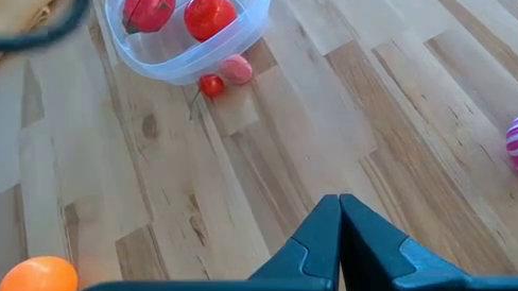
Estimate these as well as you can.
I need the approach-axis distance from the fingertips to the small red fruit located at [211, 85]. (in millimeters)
about 271 millimeters
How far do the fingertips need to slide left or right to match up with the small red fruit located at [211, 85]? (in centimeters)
11.1 centimeters to the left
